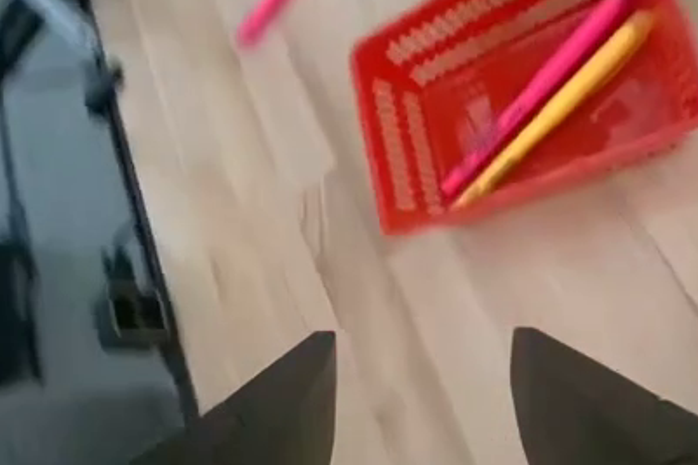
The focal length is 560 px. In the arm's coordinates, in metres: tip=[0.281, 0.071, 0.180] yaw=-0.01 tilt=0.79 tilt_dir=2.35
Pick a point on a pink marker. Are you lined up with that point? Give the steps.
Pink marker: at (610, 14)
Spot straight below the gripper: (635, 349)
Gap right in the picture ≈ 0.004 m
Gap up in the picture ≈ 0.159 m
Picture right, in the arm's axes = (cos(yaw), sin(yaw)) = (cos(-0.01), sin(-0.01)) = (1.000, -0.010)
Picture up, in the arm's axes = (-sin(yaw), cos(yaw)) = (0.010, 1.000)
Move = gap right × picture right + gap up × picture up = 0.004 × (1.000, -0.010) + 0.159 × (0.010, 1.000) = (0.006, 0.159) m
Goal = tip + move = (0.281, 0.071) + (0.006, 0.159) = (0.287, 0.230) m
Distance to move = √(0.006² + 0.159²) = 0.159 m
Lined up (within 0.02 m)? 0.159 ≥ 0.02, so no
